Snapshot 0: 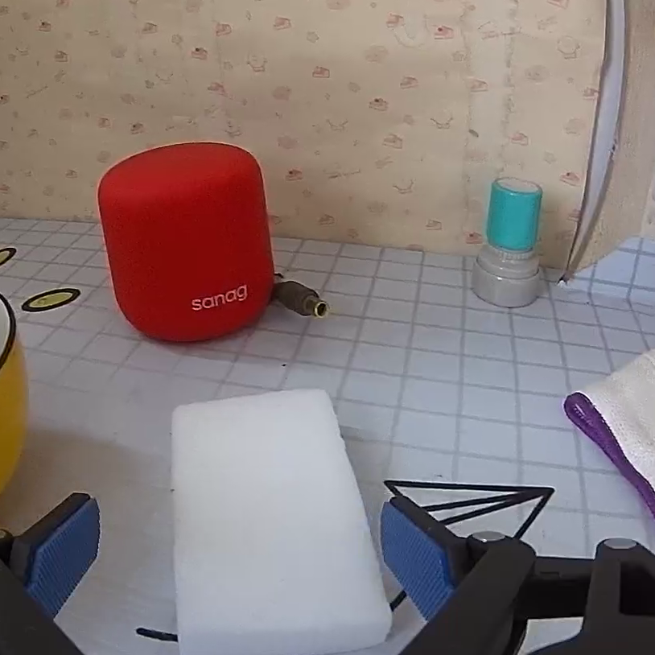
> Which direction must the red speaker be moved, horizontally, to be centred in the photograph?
Right
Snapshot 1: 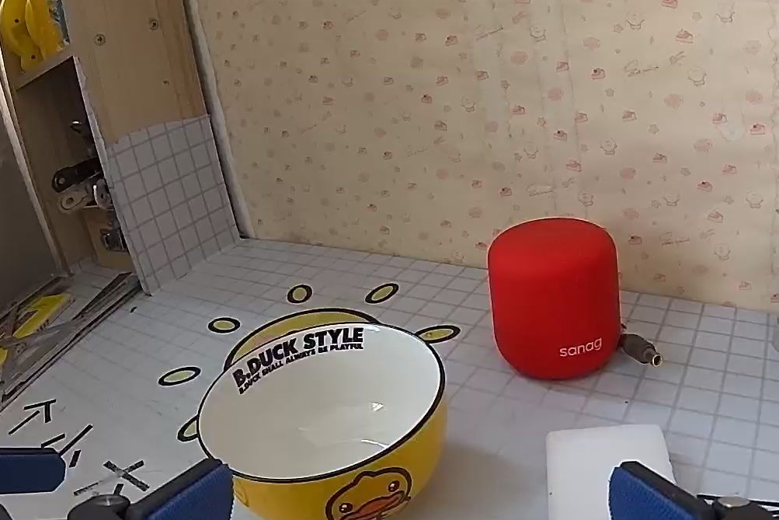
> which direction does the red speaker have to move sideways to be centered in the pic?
Left
